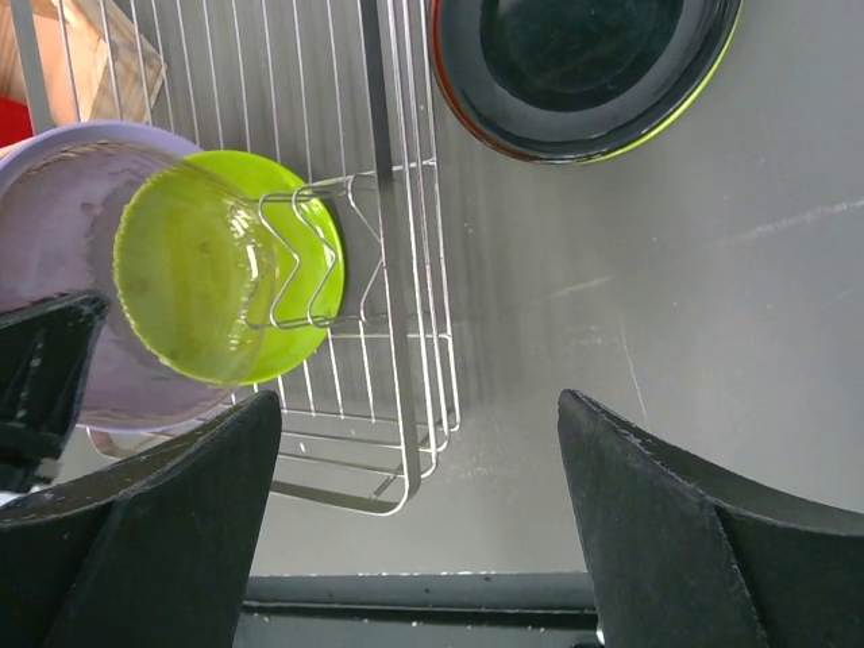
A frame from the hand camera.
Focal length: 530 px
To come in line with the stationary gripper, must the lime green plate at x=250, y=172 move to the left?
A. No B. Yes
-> A. No
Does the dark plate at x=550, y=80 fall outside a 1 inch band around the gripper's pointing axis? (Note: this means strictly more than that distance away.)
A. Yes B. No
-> A. Yes
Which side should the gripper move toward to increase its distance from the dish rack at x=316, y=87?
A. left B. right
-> B. right
